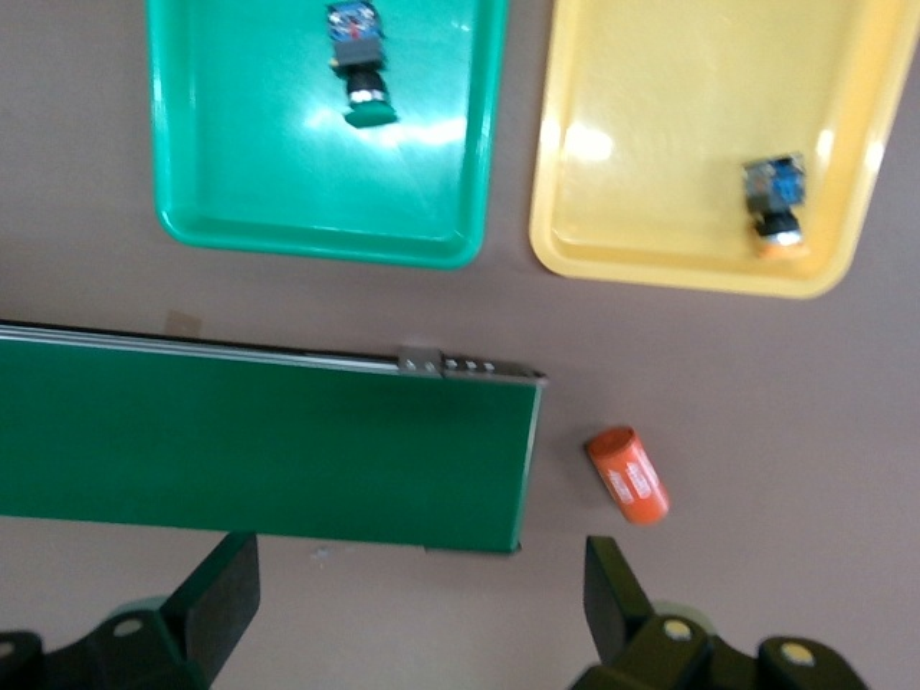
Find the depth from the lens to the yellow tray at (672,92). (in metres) 0.433 m
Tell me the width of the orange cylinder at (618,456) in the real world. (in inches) 1.7 in
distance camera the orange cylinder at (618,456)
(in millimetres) 479 mm
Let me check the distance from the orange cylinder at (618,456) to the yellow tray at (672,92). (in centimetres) 29.9 cm
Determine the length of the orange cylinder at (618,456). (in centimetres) 9.1 cm
